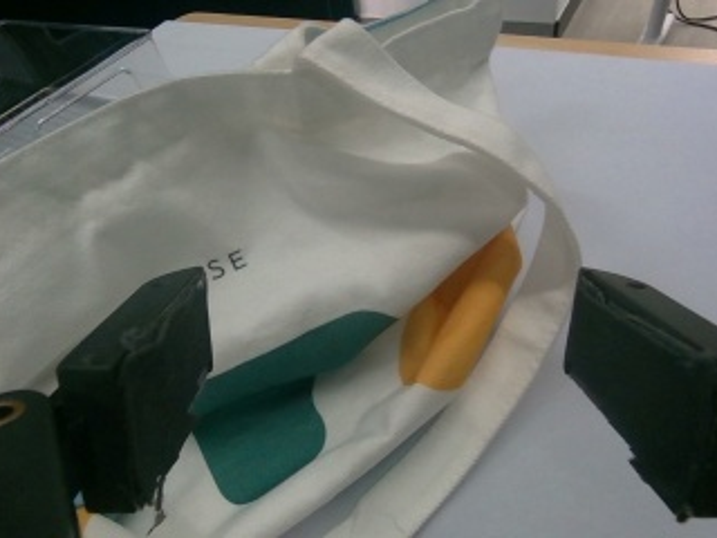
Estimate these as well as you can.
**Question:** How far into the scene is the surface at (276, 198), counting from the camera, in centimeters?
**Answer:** 20.9 centimeters

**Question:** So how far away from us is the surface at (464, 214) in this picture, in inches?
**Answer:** 8.0 inches

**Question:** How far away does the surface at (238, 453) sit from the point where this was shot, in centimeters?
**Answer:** 20.3 centimeters

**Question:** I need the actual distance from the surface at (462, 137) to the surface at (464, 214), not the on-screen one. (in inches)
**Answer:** 1.6 inches

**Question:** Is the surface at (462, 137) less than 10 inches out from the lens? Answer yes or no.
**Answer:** yes

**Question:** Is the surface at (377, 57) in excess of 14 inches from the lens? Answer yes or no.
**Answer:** no

